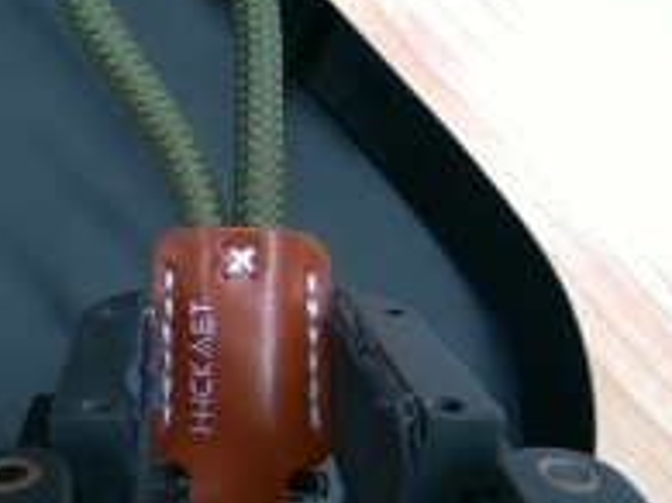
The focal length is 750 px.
camera depth of pixel <659, 208>: 26.0 cm
the key fob @ <242, 366> distance to camera: 9.0 cm
distance between the key fob @ <242, 366> and pixel <318, 208>: 13.2 cm
pixel <211, 1> vs pixel <398, 497> closest: pixel <398, 497>
z offset pixel <573, 418> from pixel <463, 404>: 13.0 cm
distance from pixel <184, 105> to pixel <463, 404>: 15.9 cm
d(pixel <659, 208>, pixel <398, 497>): 20.8 cm
camera range to pixel <318, 208>: 21.9 cm
